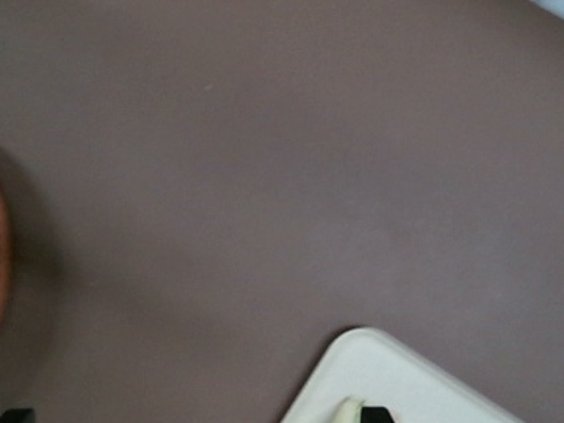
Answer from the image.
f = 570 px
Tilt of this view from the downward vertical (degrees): 4
